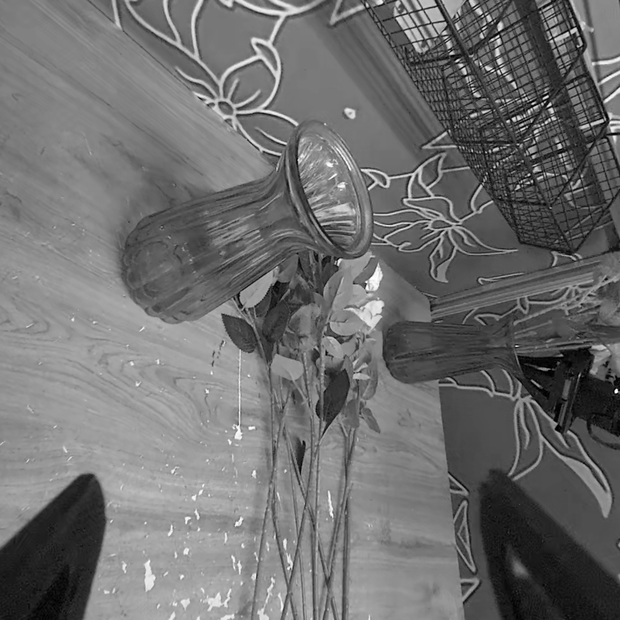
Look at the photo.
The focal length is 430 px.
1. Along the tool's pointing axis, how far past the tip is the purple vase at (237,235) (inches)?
Approximately 9.3 in
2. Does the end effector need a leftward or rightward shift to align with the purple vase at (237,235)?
Left
